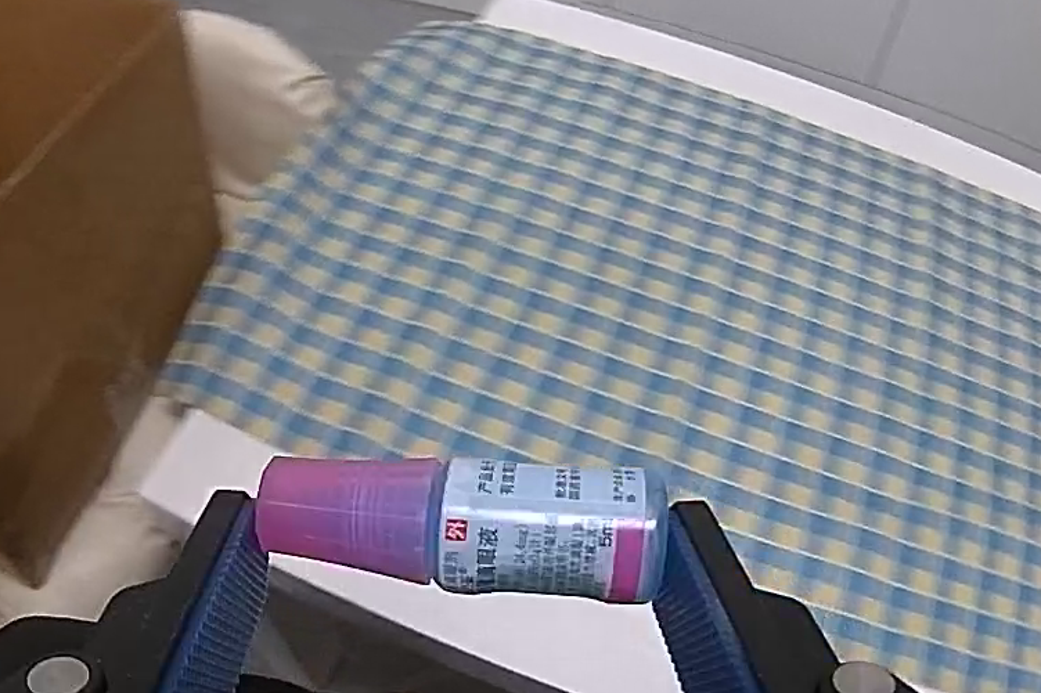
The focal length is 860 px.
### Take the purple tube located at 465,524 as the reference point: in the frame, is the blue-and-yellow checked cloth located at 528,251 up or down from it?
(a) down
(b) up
(b) up

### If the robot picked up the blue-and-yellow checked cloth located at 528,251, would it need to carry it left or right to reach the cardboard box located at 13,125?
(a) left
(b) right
(a) left

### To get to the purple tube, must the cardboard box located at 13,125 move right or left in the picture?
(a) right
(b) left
(a) right

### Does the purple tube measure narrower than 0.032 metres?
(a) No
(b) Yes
(b) Yes

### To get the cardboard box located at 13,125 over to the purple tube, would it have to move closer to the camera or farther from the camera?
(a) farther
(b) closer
(b) closer

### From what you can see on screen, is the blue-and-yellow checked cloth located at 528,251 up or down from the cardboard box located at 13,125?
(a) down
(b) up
(a) down

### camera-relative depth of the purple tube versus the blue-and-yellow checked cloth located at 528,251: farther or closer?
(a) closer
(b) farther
(a) closer

